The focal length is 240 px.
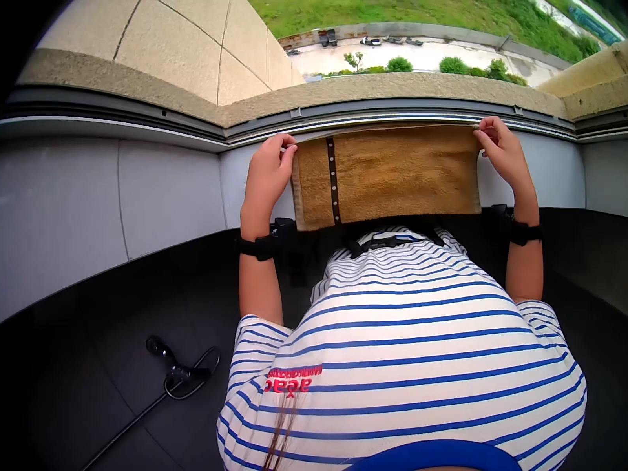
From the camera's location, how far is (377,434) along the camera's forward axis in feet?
0.375

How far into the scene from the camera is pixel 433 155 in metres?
0.360

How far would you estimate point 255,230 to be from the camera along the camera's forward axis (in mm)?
351

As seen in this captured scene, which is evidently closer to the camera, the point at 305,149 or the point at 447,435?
the point at 447,435

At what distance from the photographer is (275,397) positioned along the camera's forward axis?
0.561ft

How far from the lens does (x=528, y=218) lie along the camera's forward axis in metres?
0.257

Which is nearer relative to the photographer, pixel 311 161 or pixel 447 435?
pixel 447 435

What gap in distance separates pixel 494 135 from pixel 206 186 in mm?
513

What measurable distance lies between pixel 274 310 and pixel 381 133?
0.346 meters

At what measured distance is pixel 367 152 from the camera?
391mm

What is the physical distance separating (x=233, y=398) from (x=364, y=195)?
0.352 meters

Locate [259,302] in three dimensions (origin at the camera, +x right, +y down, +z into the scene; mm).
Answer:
(-87, 103, 366)

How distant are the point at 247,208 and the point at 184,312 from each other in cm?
57.1

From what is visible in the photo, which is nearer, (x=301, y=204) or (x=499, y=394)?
(x=499, y=394)

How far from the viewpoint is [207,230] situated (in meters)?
0.421

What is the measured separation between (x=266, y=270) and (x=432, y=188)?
30.6cm

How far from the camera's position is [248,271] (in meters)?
0.366

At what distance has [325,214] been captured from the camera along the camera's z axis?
42.1 cm

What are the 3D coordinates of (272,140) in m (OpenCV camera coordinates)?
(-0.068, -0.149, 0.358)

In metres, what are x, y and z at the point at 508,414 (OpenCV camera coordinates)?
(0.135, 0.127, 0.091)

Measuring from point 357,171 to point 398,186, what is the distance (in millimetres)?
74
